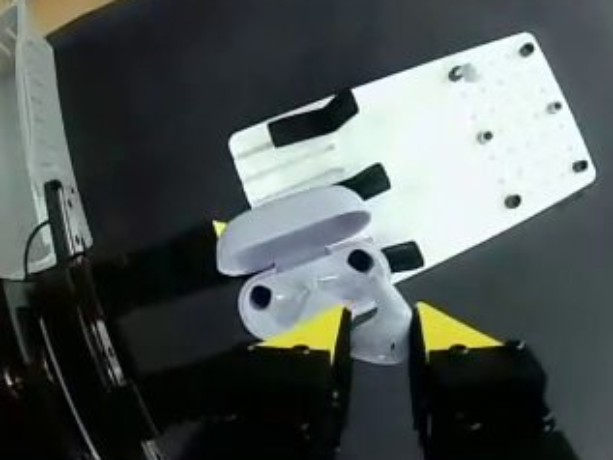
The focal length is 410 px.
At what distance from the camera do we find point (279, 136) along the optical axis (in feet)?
0.977

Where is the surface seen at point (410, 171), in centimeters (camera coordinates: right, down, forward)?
(8.3, -4.7, 31.7)

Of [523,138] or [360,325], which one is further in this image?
[523,138]

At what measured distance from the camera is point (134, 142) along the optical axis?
1.103 feet

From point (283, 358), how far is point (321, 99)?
27.4cm

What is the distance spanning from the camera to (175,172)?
33.4 centimetres

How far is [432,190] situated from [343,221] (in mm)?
217

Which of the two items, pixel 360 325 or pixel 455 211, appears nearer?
pixel 360 325

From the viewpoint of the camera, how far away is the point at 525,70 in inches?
12.31

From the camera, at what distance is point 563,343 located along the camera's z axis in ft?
1.042

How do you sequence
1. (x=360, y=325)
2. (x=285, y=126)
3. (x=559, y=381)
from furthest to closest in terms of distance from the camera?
(x=559, y=381) > (x=285, y=126) > (x=360, y=325)

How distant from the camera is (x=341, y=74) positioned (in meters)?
0.328

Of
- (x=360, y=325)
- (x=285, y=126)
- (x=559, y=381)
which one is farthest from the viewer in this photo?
(x=559, y=381)

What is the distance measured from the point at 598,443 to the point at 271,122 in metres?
0.459

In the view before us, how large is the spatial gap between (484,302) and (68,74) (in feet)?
1.463

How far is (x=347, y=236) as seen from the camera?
0.422 feet

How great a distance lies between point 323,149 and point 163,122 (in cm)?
14.4

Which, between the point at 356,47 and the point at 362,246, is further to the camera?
the point at 356,47

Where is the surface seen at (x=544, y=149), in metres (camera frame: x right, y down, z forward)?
(0.208, -0.067, 0.312)

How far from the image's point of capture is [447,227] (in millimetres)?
316

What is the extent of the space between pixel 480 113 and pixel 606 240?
0.180 meters

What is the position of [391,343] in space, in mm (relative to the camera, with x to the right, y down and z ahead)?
(22, 32, 109)

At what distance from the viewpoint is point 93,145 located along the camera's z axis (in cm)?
33.8
